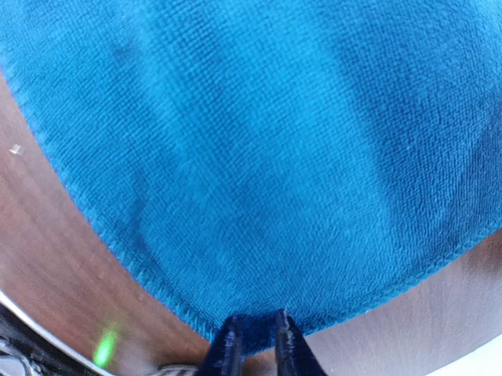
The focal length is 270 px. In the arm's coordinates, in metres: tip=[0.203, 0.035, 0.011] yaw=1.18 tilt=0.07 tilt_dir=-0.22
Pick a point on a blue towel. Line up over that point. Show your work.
Blue towel: pixel (267, 156)
Spot straight below the gripper: (259, 328)
Gap right in the image: about 0.004 m
Gap up in the image: about 0.067 m
Image right, in the arm's axes = (cos(yaw), sin(yaw)) = (cos(1.18), sin(1.18)) = (0.381, 0.925)
Image up, in the arm's axes = (-sin(yaw), cos(yaw)) = (-0.925, 0.381)
Move = gap right * image right + gap up * image up = 0.004 * (0.381, 0.925) + 0.067 * (-0.925, 0.381) = (-0.060, 0.029) m
Target = tip + move = (0.203, 0.035) + (-0.060, 0.029) = (0.143, 0.064) m
Length of the move = sqrt((-0.060)^2 + 0.029^2) = 0.067 m
Lined up to begin with (within 0.02 m)? 0.067 >= 0.02, so no
